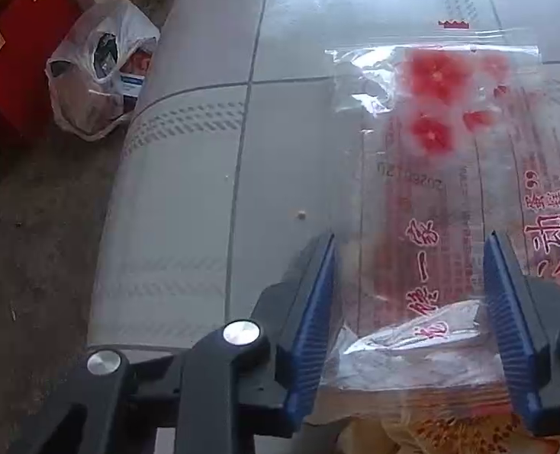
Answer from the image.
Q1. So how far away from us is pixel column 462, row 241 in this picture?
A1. 122 millimetres

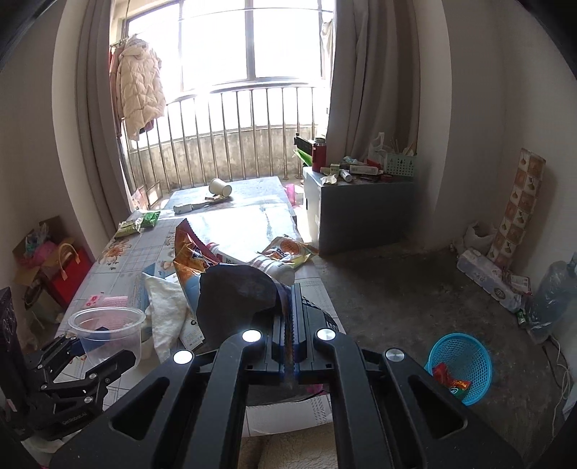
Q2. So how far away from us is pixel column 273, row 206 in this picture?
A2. 683 millimetres

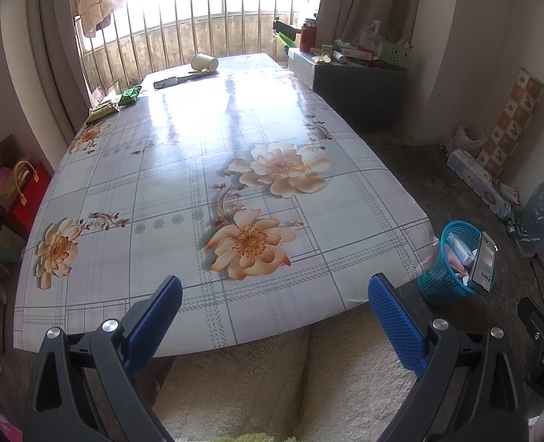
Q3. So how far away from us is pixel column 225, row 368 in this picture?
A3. 194 millimetres

